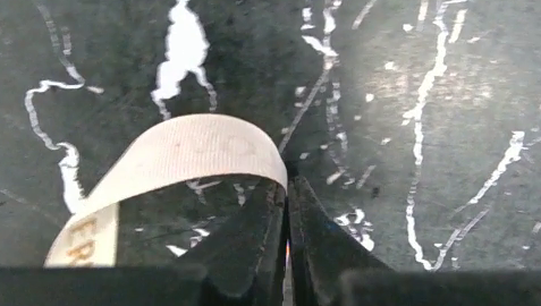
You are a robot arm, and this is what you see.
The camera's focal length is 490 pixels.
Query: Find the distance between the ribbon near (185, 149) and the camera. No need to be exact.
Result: about 14 cm
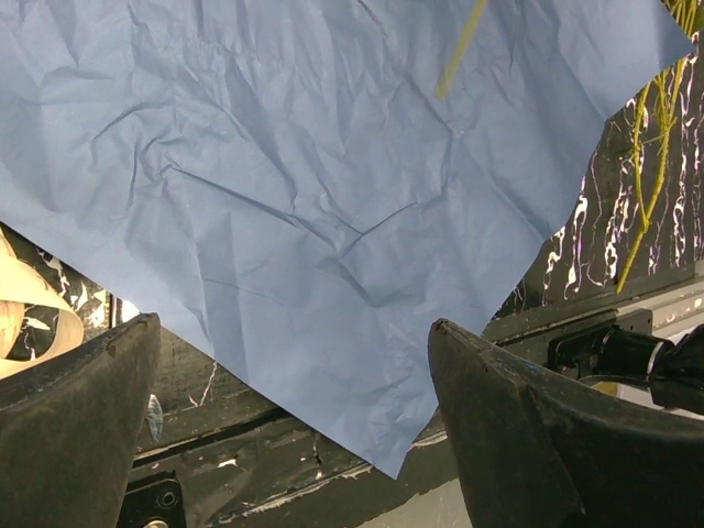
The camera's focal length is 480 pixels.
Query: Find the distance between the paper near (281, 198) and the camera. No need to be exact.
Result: about 33 cm
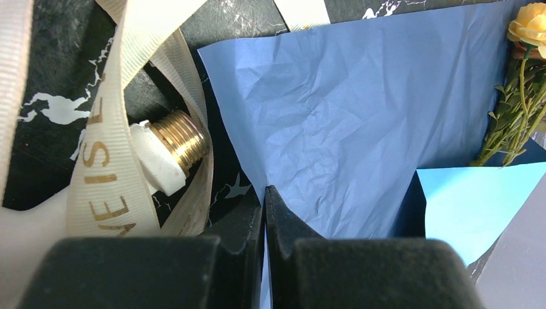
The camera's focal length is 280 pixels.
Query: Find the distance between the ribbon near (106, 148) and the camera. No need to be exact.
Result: about 7 cm
